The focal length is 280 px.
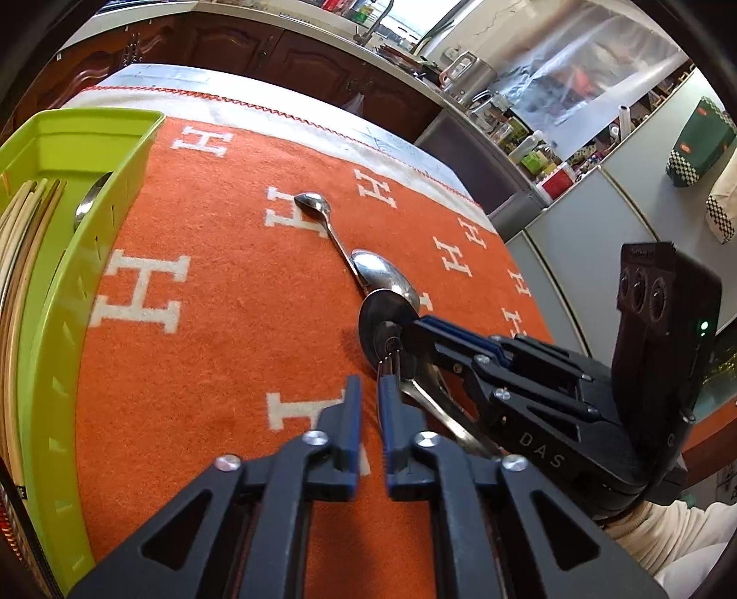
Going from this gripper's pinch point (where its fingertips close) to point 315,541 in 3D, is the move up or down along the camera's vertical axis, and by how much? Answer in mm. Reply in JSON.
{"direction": "down", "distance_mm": 63}

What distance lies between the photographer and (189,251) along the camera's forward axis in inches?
5.00

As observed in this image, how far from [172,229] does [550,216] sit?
2.822 feet

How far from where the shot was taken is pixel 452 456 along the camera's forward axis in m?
0.07

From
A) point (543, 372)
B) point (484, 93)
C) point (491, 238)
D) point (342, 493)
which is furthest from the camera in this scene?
point (484, 93)

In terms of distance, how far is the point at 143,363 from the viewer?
0.295 feet

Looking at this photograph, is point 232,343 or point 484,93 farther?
point 484,93

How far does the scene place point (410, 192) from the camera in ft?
1.05

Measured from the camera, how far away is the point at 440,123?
975mm

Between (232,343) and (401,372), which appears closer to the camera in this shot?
(232,343)

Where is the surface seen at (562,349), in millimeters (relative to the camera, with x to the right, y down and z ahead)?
(129, 24, 154)

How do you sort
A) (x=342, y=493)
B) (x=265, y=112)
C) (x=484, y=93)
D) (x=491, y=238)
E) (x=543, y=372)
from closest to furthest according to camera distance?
(x=342, y=493) → (x=543, y=372) → (x=265, y=112) → (x=491, y=238) → (x=484, y=93)

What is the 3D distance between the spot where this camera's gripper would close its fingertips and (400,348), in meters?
0.04

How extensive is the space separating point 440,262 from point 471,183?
0.78m

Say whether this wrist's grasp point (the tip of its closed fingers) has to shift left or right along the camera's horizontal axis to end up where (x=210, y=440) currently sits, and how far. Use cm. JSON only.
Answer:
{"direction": "left", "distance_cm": 6.3}

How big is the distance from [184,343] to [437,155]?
115.3 centimetres

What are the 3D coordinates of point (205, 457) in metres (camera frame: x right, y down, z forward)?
(-0.064, 0.057, 0.088)

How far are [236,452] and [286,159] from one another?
0.23m

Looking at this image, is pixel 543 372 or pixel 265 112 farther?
pixel 265 112

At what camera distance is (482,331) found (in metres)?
0.25

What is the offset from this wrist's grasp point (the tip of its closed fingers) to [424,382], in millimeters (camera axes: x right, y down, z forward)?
(32, 4, 24)

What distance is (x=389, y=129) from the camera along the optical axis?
1.04m

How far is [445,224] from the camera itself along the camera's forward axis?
33.0 centimetres

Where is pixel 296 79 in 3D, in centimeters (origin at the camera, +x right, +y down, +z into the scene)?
(-25.3, -84.8, 74.2)

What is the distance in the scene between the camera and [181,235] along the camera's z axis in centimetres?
12.8

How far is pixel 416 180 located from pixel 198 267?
324mm

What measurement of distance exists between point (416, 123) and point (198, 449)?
1327 millimetres
